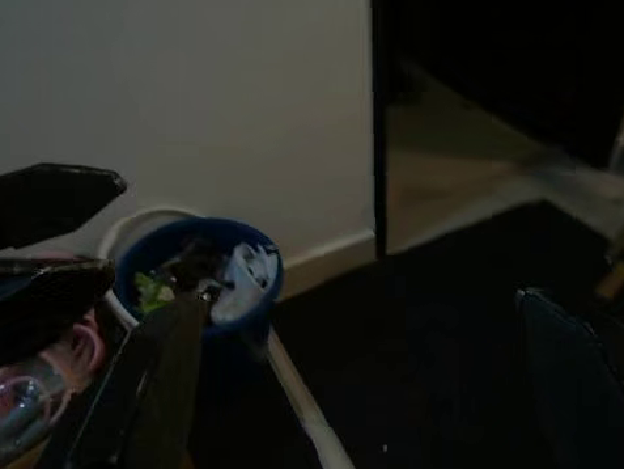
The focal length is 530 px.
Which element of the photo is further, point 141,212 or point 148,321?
point 141,212

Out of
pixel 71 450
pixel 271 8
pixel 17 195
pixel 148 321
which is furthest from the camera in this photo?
pixel 271 8

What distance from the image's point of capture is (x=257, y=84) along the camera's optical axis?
2.895 ft

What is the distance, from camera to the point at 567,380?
87 millimetres

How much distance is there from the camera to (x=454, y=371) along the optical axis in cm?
94.9

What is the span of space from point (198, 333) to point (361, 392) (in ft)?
2.877

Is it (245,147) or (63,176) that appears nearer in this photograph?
(63,176)

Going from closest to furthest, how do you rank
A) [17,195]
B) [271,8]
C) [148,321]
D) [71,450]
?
[71,450], [148,321], [17,195], [271,8]

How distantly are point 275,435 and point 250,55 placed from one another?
62.4 cm

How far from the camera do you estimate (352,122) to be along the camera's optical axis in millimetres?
1002

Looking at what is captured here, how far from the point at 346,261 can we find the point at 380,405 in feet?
1.144

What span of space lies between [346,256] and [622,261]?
599 millimetres

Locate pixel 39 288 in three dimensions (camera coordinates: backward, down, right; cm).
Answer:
(-13.8, 1.4, -7.0)

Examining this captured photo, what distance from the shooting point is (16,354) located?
0.148 meters

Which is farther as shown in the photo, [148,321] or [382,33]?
[382,33]

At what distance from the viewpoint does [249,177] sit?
970mm

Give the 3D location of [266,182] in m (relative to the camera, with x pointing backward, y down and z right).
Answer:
(-0.992, -0.096, -0.085)

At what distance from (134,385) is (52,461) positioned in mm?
14

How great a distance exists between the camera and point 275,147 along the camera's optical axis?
3.145 ft

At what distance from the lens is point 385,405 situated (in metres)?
0.912

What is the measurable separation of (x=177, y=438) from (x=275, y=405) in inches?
34.90

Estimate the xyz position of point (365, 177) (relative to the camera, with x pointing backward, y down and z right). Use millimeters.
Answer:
(-1088, -117, 111)

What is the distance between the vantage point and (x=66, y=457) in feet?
0.217
